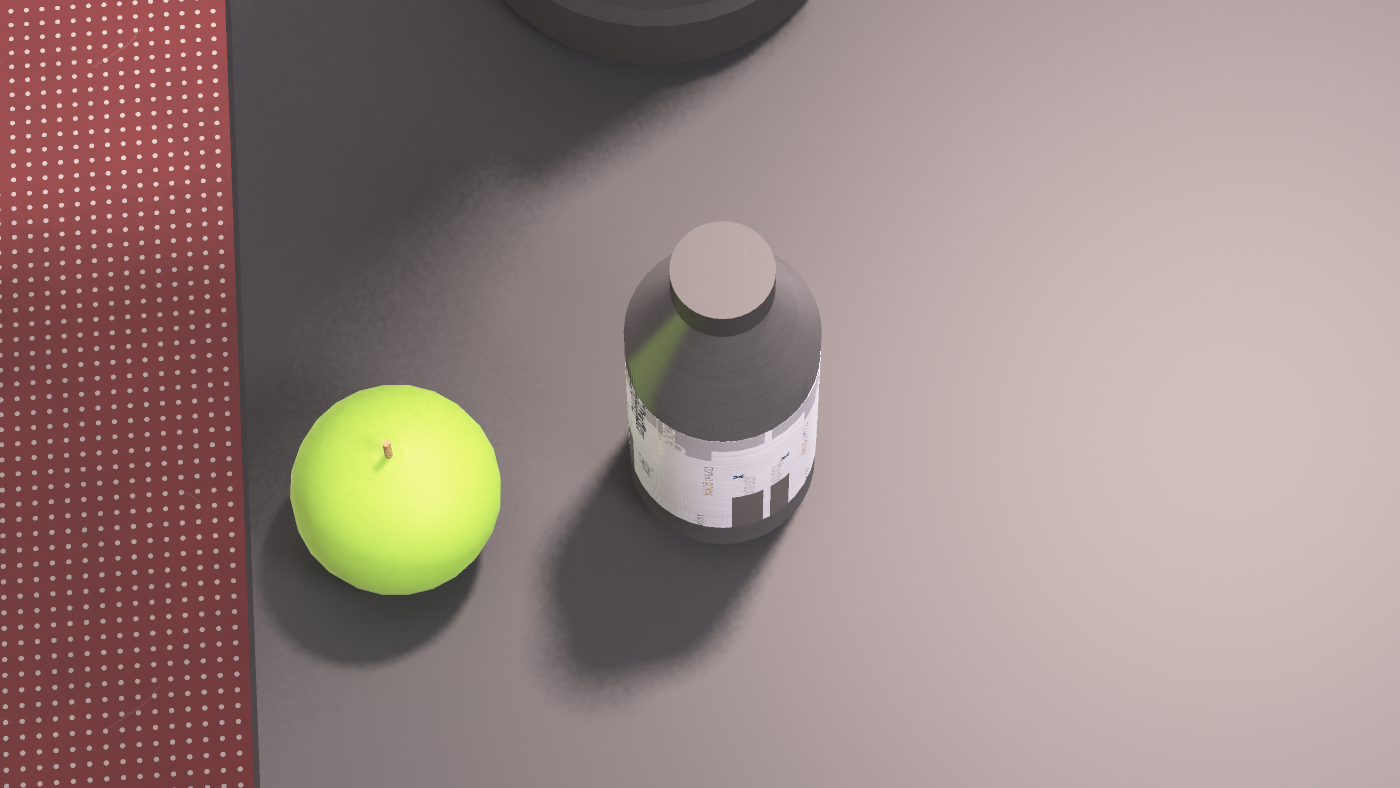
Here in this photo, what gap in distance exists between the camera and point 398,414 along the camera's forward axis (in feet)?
4.175

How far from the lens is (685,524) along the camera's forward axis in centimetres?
130.8

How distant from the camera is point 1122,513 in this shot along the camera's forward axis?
1.320 metres

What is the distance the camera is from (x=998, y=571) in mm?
1313

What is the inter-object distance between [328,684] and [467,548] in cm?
6.5

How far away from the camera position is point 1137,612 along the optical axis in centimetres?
130.8

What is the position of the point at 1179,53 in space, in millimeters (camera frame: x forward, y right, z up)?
(1380, 156, 111)

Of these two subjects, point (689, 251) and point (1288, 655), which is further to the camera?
point (1288, 655)

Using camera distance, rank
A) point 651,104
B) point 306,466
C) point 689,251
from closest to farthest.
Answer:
point 689,251
point 306,466
point 651,104

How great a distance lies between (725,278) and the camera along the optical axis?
3.907 feet

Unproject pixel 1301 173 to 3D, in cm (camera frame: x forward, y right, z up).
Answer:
(136.3, 19.3, 7.1)

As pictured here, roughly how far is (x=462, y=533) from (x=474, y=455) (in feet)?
0.078

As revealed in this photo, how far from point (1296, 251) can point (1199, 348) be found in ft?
0.153

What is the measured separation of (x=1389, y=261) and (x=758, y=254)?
0.257m

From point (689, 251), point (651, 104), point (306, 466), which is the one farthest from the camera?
point (651, 104)

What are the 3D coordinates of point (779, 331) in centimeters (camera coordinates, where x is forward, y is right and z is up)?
(121.2, 2.3, 1.8)

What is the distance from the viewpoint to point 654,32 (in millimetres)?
1354

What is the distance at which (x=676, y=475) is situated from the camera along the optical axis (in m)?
1.271

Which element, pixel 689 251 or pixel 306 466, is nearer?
pixel 689 251

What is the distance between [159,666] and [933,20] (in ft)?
2.860

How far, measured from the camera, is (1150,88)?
1.375 meters

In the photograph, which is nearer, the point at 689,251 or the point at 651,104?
the point at 689,251
